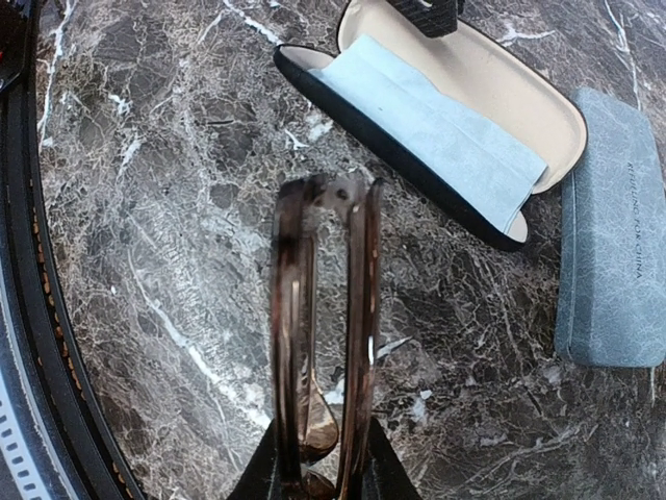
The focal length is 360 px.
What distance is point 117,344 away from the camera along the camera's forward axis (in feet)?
0.59

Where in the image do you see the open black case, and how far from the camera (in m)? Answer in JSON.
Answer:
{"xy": [489, 78], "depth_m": 0.163}

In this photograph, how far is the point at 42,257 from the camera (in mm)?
198

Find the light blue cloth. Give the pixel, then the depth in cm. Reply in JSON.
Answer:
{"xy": [437, 135], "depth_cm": 17.4}

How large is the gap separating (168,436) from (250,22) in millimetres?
279

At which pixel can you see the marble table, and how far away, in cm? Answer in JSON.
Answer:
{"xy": [156, 208], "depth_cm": 19.6}

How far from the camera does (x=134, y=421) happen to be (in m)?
0.17

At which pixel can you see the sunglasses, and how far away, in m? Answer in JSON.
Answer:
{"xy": [323, 333], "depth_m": 0.176}

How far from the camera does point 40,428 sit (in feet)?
0.55

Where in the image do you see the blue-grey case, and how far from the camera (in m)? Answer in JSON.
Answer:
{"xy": [614, 240], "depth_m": 0.141}

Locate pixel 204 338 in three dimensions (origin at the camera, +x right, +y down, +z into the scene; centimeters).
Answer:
(-6.3, 4.6, 17.9)

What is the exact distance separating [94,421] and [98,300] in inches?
3.02

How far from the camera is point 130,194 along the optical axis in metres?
0.20

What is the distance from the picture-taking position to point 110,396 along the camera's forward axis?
0.17 m

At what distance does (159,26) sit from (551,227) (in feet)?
1.04

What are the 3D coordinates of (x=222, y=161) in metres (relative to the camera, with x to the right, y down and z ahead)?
(-0.059, -0.052, 0.199)

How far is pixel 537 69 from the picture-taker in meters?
0.20

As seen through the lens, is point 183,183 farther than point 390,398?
Yes

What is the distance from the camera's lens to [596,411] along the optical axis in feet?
0.51

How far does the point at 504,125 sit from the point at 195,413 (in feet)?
0.75

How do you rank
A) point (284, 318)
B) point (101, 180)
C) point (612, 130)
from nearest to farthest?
point (284, 318) → point (612, 130) → point (101, 180)

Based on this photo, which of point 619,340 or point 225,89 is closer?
point 619,340
